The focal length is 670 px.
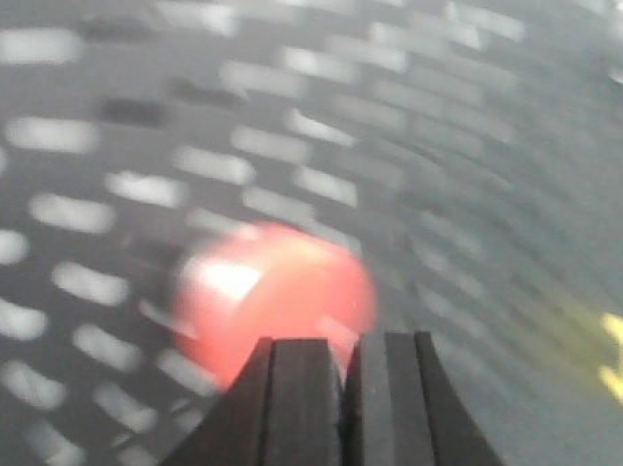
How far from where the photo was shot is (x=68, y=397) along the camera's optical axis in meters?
0.152

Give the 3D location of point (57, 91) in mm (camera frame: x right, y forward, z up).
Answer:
(-51, 137, 28)

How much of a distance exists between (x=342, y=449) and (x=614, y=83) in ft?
0.779

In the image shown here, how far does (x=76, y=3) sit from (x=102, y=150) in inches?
1.17

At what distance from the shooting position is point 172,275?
16.2 centimetres

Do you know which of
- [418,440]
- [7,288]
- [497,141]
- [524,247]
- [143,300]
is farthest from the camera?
[524,247]

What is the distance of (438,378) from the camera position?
97 mm

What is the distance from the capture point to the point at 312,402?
0.301ft

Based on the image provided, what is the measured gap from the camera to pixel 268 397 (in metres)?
0.093

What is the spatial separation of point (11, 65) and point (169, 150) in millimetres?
36

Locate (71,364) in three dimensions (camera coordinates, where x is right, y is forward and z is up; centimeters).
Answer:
(-5.2, 15.1, -2.9)

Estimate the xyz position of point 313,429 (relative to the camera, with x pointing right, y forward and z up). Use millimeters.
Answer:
(0, 86, -25)

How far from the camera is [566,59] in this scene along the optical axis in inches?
9.61

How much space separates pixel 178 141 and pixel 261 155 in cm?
2.3

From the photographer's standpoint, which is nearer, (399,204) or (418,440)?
(418,440)

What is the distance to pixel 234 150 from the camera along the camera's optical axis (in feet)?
0.537

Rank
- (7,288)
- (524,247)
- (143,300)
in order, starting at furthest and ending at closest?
1. (524,247)
2. (143,300)
3. (7,288)

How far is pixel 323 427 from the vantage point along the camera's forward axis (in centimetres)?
8.7

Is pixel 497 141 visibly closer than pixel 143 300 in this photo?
No

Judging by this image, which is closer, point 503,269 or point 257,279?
point 257,279

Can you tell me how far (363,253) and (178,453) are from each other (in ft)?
0.410

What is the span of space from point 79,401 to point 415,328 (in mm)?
110

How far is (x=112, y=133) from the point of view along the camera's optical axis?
145 millimetres
